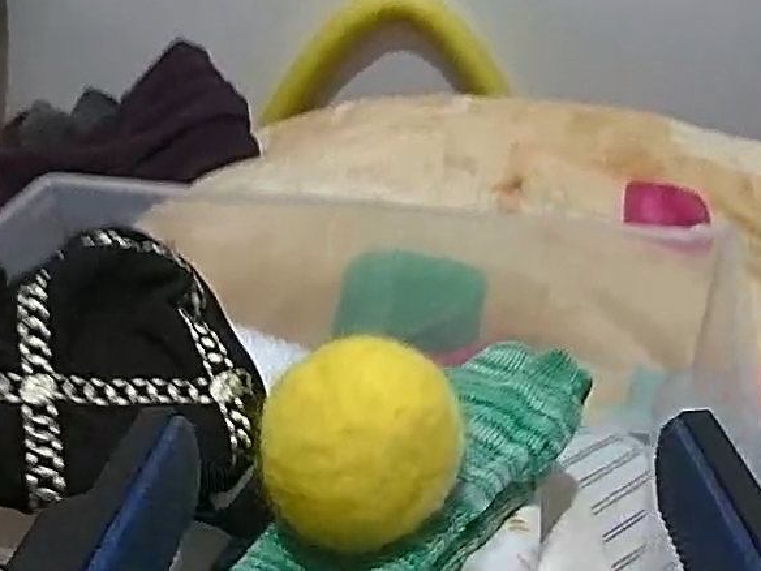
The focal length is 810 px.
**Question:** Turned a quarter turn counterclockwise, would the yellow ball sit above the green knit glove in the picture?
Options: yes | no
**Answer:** no

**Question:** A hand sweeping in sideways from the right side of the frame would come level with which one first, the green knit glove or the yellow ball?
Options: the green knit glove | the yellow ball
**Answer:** the green knit glove

